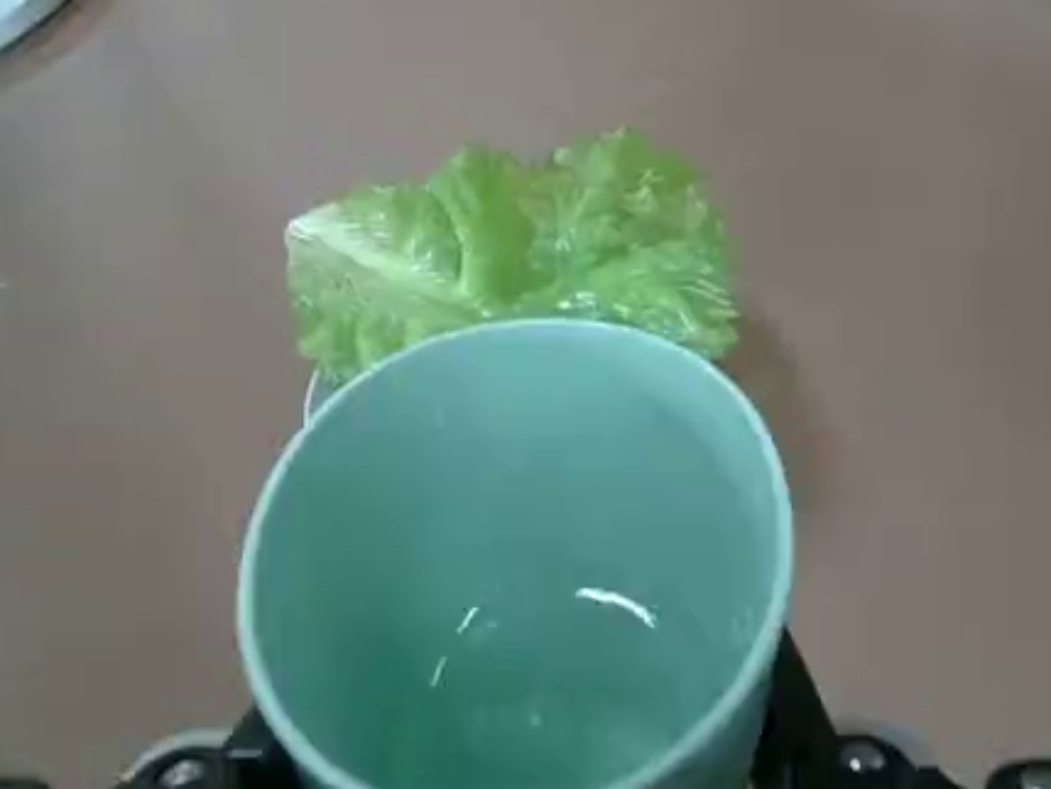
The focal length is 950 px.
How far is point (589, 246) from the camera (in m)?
0.31
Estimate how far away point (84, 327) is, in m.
0.44
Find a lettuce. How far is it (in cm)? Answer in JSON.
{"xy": [608, 234], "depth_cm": 30.6}
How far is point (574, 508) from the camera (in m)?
0.16
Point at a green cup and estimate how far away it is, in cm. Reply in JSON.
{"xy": [515, 564], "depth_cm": 16.7}
